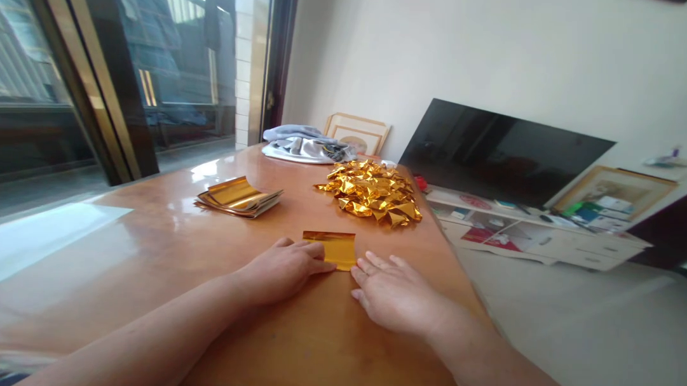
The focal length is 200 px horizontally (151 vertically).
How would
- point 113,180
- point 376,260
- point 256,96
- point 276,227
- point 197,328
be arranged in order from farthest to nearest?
point 256,96, point 113,180, point 276,227, point 376,260, point 197,328

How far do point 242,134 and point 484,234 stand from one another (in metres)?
2.303

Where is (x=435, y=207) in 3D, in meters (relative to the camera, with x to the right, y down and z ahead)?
(0.705, 0.144, 1.532)

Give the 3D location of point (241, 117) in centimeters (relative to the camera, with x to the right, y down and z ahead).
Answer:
(-72.5, -71.4, 143.9)

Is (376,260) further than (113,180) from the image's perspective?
No

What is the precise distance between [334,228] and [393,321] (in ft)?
0.924

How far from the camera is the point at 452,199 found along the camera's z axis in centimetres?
151.4

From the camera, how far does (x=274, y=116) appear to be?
1352 millimetres

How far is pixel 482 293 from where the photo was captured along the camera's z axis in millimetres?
1891

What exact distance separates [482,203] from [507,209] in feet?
0.694

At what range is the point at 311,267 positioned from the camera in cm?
30.3

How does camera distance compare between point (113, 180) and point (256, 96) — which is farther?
point (256, 96)

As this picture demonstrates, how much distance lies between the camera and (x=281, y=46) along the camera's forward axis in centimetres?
108.5

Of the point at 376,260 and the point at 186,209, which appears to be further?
the point at 186,209

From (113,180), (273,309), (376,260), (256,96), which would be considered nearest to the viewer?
(273,309)

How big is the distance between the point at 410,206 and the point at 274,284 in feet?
1.412

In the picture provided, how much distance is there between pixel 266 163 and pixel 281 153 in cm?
68.4

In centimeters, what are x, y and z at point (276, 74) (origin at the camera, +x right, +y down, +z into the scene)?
(-40.3, -94.5, 119.5)

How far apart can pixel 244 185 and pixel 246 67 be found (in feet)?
3.965

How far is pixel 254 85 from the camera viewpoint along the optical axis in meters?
1.240

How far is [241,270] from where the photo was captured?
10.66 inches

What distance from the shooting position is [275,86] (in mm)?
1240

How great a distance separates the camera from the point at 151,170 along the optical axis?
0.744 m
